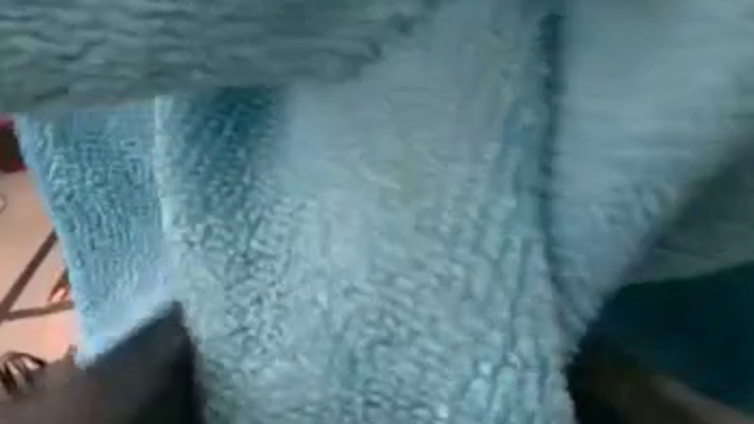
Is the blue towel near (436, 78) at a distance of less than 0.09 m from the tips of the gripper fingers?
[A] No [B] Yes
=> B
